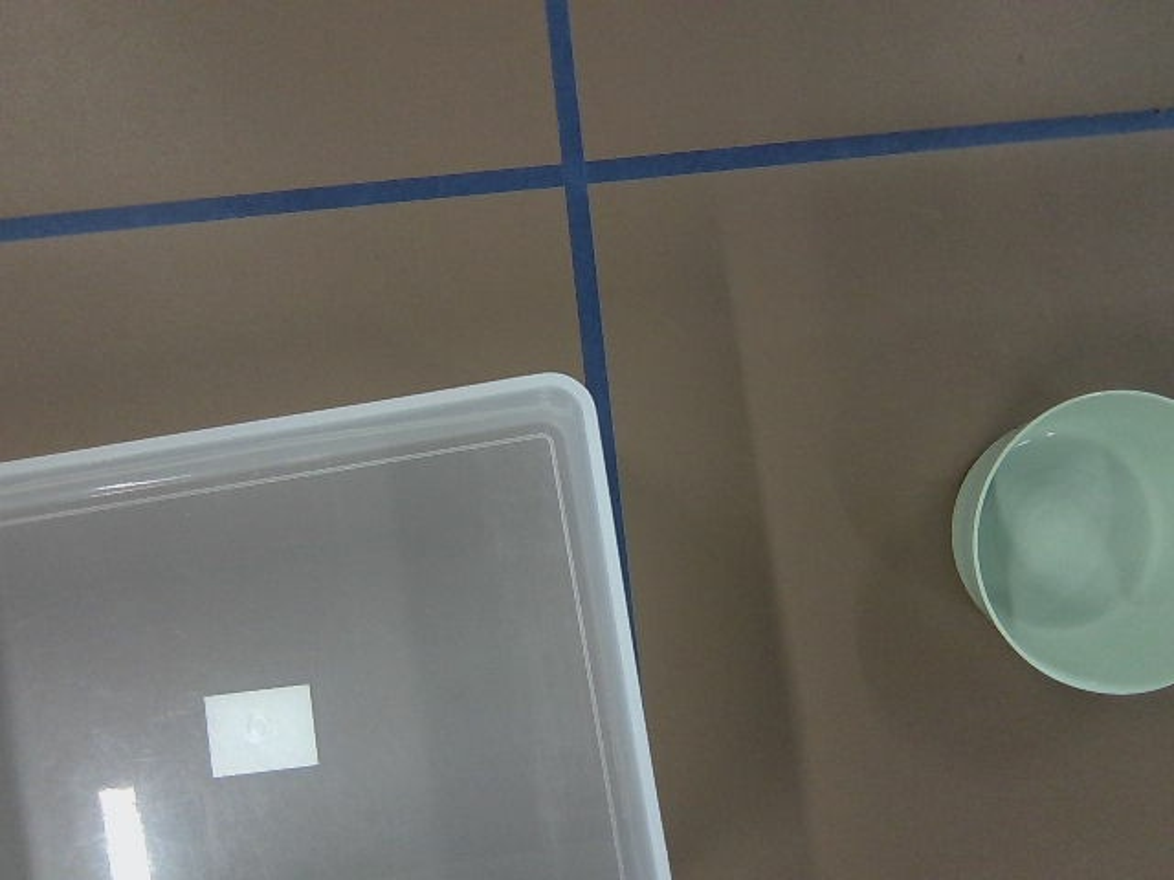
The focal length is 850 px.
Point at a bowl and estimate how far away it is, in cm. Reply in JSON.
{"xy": [1083, 552], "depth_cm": 37.6}
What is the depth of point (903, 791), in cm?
37.4
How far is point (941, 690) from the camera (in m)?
0.375
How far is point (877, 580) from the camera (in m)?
0.375
